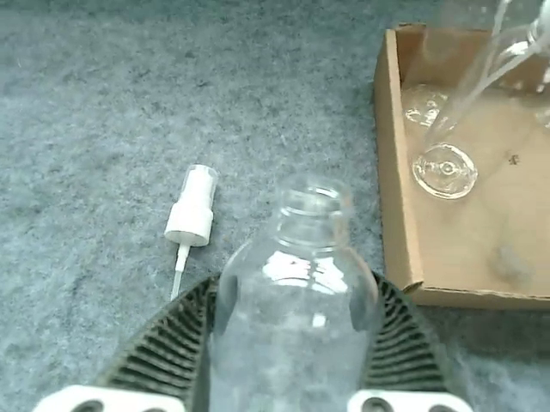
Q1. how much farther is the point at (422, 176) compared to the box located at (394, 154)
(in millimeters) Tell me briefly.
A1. Around 35 mm deeper.

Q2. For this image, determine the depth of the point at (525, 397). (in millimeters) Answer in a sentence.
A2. I'd estimate 184 mm.

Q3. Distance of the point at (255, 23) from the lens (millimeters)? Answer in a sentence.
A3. The depth is 282 mm.

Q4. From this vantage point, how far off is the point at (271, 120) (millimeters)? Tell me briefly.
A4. Roughly 247 mm.

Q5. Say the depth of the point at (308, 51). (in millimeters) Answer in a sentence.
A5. The point at (308, 51) sits about 272 mm away.

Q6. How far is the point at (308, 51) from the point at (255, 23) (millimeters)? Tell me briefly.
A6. 46 mm

